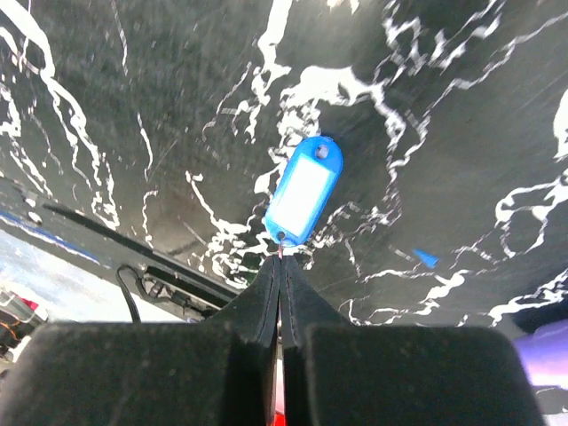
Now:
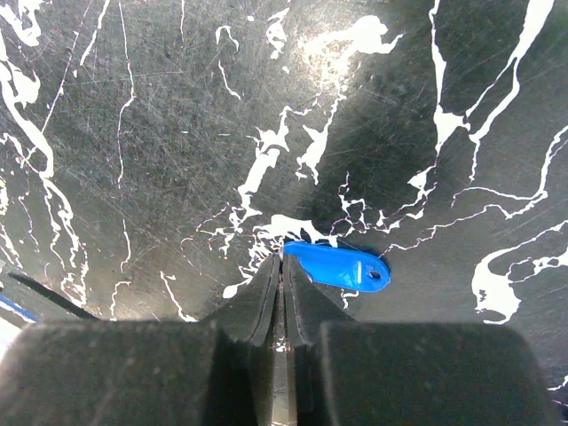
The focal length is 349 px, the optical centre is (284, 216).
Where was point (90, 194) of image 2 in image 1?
[98, 88]
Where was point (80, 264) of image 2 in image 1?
[105, 179]
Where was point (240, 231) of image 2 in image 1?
[267, 100]
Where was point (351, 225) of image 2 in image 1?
[398, 65]
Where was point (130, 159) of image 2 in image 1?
[132, 27]
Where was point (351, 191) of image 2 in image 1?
[401, 10]
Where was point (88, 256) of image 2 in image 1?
[110, 167]
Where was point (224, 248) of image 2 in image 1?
[250, 129]
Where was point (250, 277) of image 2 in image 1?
[283, 160]
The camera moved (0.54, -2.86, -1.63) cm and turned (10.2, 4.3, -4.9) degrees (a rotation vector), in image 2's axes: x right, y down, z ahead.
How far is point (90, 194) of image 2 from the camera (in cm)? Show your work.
Same point in image 1: (98, 88)
Lens distortion: small
Corrected for the turn = (98, 88) rotated by (-10.2, -4.3, 4.9) degrees = (83, 135)
Disparity in y = 135 - 194 = -59 px
Pixels from centre = 135 - 216 = -81 px
Depth = (focal length · move down - pixels from centre · move ahead) / disparity = (349 · (-2.86) - (-81) · (-1.63)) / (-59) = (-998.14 - 132.03) / (-59) = -1130.17 / (-59) = 19.2 cm
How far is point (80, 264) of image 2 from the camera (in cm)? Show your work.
Same point in image 1: (105, 179)
Lens distortion: small
Corrected for the turn = (105, 179) rotated by (-10.2, -4.3, 4.9) degrees = (73, 224)
Disparity in y = 224 - 264 = -40 px
Pixels from centre = 224 - 216 = 8 px
Depth = (focal length · move down - pixels from centre · move ahead) / disparity = (349 · (-2.86) - 8 · (-1.63)) / (-40) = (-998.14 - (-13.04)) / (-40) = -985.1 / (-40) = 24.6 cm
